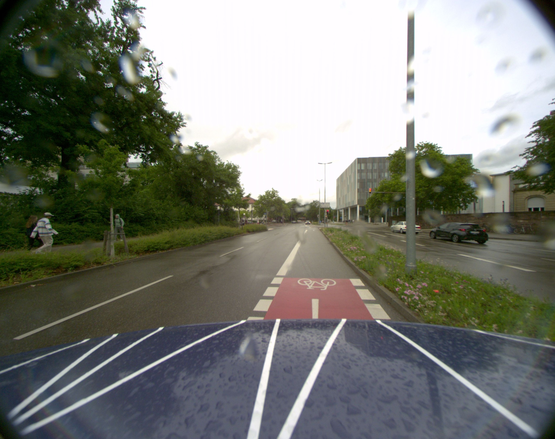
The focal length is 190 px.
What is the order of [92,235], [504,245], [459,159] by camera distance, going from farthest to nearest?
[459,159]
[504,245]
[92,235]

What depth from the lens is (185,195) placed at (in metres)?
25.8

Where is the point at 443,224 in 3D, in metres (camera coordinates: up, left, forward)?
(-0.36, -24.72, 29.14)

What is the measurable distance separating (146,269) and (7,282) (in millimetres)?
3071

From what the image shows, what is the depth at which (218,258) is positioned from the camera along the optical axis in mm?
8759

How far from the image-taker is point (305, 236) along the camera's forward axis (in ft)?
60.0

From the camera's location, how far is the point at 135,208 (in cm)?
1507

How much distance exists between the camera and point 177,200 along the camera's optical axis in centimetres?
2306

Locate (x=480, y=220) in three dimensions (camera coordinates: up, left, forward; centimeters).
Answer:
(12, -2453, 2370)

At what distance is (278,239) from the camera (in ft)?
54.0

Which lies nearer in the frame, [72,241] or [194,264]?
[194,264]

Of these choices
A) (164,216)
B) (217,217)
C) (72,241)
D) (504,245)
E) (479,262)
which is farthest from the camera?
(217,217)

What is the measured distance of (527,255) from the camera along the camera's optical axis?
9649mm

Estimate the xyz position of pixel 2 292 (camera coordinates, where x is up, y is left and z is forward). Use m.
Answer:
(-1.70, 6.63, 4.68)

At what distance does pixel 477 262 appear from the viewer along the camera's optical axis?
7.84 metres

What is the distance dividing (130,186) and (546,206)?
49281 millimetres

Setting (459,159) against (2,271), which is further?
(459,159)

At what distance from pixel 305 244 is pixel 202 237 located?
6696 millimetres

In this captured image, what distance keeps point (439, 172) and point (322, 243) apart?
31.1 metres

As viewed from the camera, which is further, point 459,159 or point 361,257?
point 459,159

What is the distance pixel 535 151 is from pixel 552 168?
2.62 m

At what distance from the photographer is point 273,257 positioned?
28.9 ft

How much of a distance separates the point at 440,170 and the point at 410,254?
3622 cm
